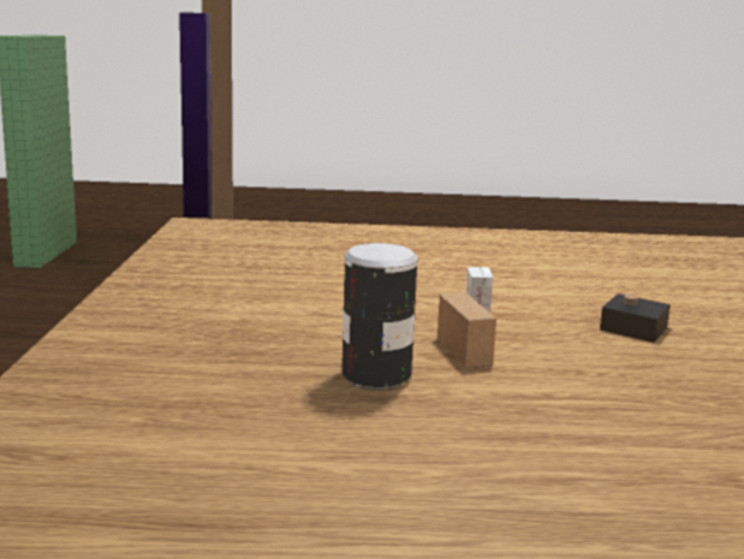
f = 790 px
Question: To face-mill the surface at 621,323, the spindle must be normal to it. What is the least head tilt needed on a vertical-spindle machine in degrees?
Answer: 90 deg.

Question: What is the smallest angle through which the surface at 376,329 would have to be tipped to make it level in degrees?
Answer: 90 deg.

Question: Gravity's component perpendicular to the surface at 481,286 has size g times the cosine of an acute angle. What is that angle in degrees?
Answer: 90 deg.

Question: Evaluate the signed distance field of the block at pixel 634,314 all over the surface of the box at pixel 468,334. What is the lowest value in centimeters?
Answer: 15.9cm.

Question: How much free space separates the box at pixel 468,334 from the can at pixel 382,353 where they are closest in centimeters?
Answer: 5.7cm.

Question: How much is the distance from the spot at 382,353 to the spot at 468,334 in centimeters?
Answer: 10.2cm.

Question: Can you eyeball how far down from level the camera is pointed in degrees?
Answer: 18 deg.

